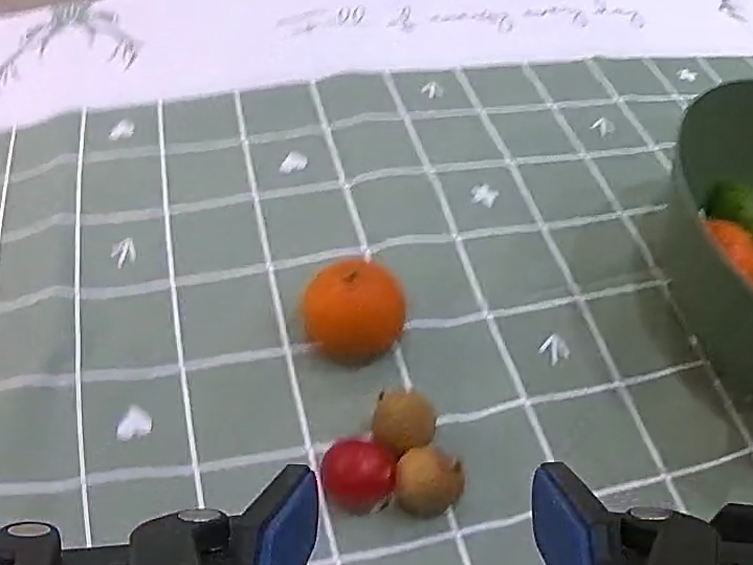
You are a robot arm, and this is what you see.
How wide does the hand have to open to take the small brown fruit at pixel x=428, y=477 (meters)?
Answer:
About 0.026 m
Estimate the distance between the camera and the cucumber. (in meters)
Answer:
About 0.387 m
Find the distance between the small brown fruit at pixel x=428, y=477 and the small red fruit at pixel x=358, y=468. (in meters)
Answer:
About 0.027 m
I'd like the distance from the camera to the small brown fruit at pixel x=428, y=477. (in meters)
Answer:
About 0.287 m
